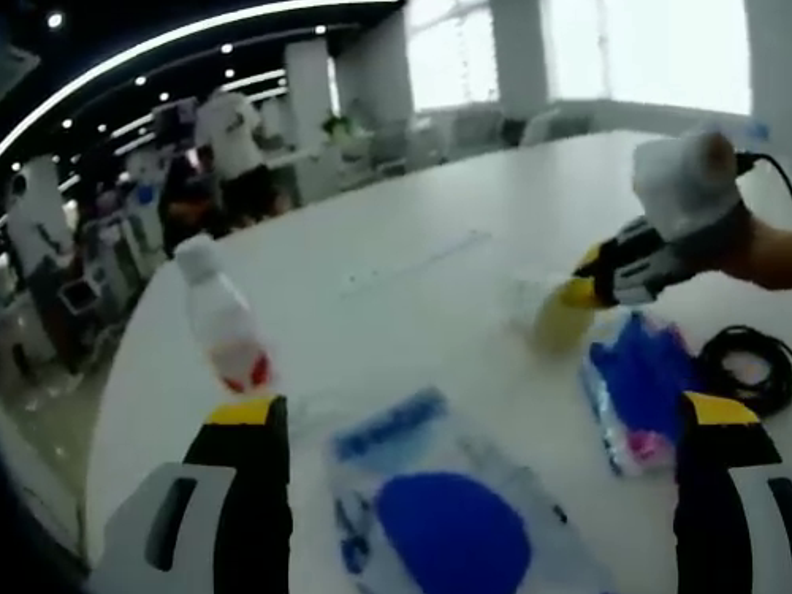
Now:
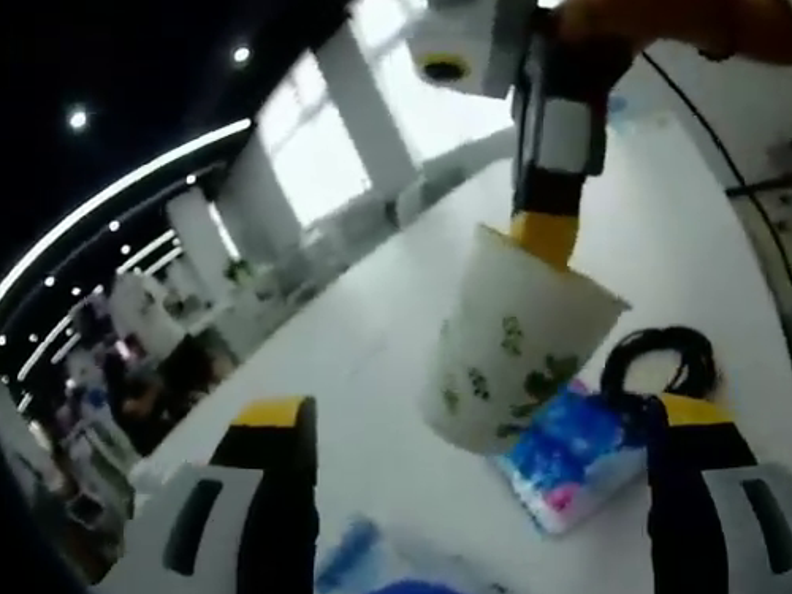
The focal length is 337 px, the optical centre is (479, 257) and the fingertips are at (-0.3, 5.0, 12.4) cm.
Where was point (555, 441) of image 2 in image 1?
[646, 390]
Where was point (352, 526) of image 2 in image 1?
[416, 394]
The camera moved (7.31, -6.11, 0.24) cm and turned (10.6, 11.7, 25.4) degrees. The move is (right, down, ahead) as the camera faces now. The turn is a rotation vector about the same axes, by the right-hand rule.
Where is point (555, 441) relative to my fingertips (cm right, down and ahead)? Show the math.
Same point in image 1: (646, 390)
Lens distortion: too large to triangulate
Estimated depth ≈ 22.7 cm
Right of the camera ≈ 5.8 cm
Down from the camera ≈ 14.1 cm
Offset = (right, down, depth) − fingertips = (5.8, 14.1, 22.7) − (-0.3, 5.0, 12.4) = (6.1, 9.1, 10.3) cm
Would closing now pinch that exact spot? no
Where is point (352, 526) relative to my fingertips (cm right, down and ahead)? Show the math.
Same point in image 1: (416, 394)
Lens distortion: too large to triangulate
Estimated depth ≈ 19.3 cm
Right of the camera ≈ -10.3 cm
Down from the camera ≈ 21.8 cm
Offset = (right, down, depth) − fingertips = (-10.3, 21.8, 19.3) − (-0.3, 5.0, 12.4) = (-10.0, 16.8, 6.9) cm
Would closing now pinch that exact spot? no
